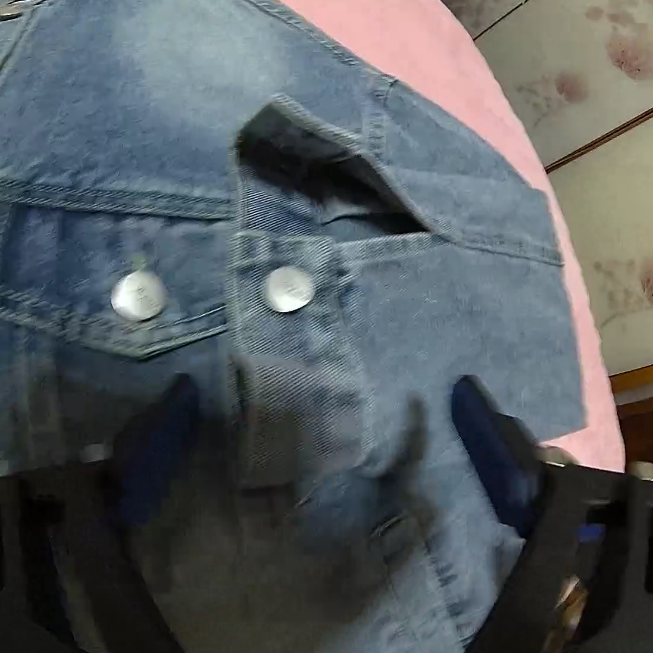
What width must the gripper clear to close on the metal button seen at x=288, y=288 (centimetres)? Number only. 1.8
How far does the buttoned chest pocket seen at x=97, y=290 lie from the point of view of this shot (centimetres)? Number only. 9.1
Looking at this photo, what's the depth of the metal button seen at x=288, y=288 (centimetres)? Number only. 12.4
